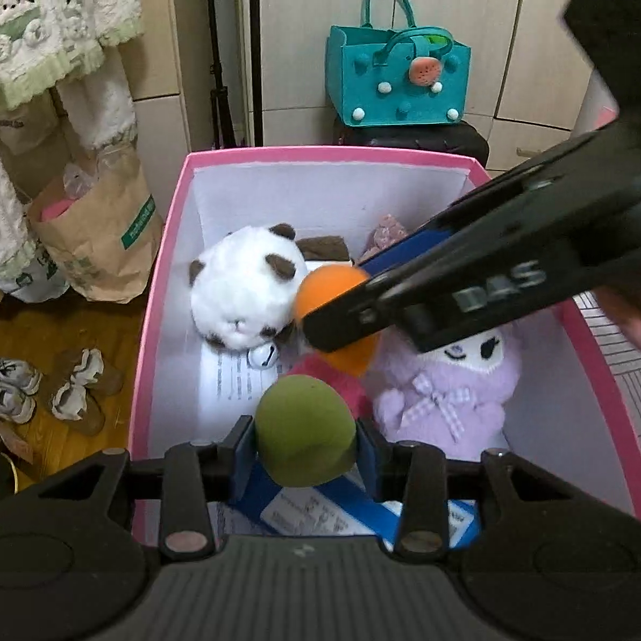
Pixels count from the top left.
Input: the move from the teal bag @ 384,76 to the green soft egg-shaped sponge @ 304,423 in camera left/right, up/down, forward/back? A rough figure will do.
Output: Left: 6 inches, down: 21 inches and back: 21 inches.
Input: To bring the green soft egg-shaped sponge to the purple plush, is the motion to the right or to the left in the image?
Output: Right.
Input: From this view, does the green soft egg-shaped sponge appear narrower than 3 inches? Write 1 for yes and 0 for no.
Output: 1
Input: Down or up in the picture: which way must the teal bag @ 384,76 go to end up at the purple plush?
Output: Down.
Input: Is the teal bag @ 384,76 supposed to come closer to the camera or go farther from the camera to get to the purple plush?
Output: Closer.
